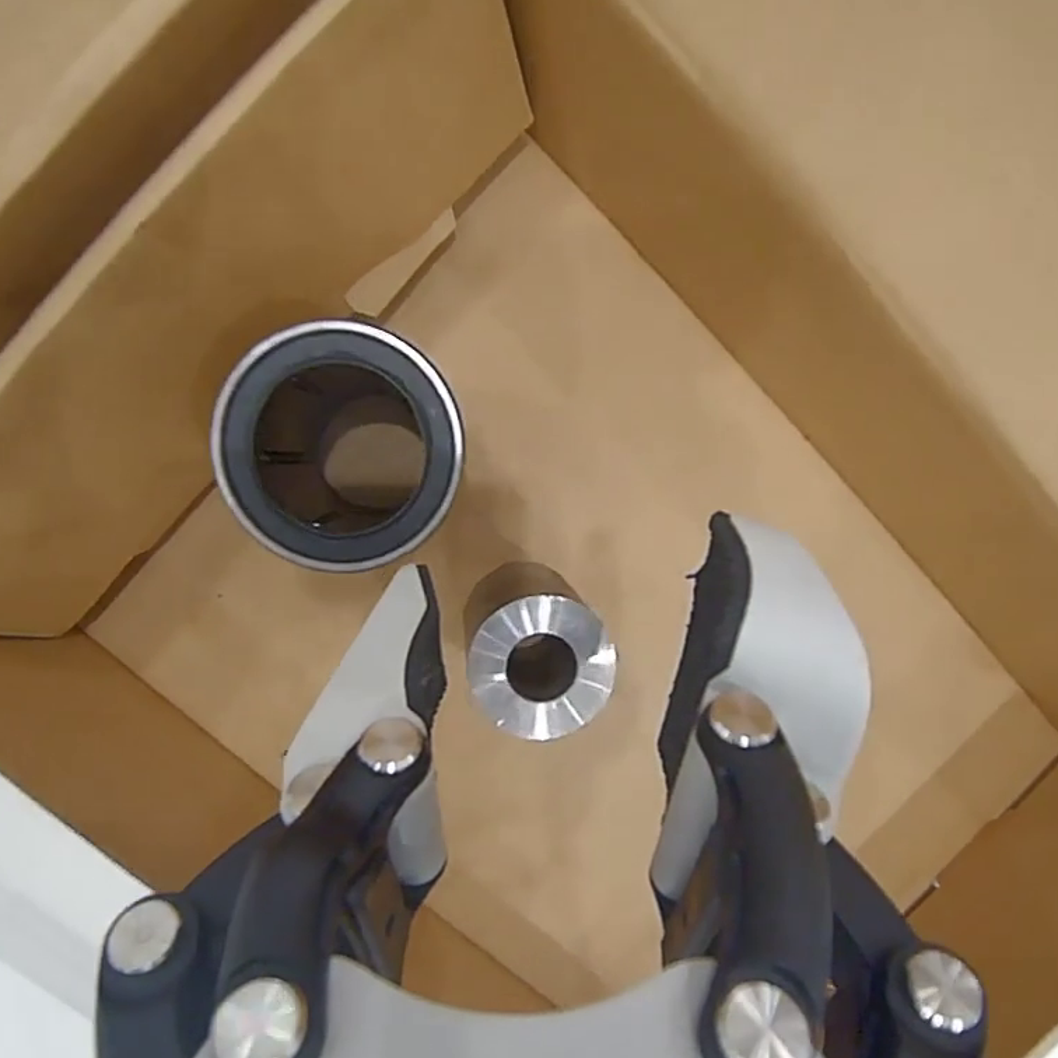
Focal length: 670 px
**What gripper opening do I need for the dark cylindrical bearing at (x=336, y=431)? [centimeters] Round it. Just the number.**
5

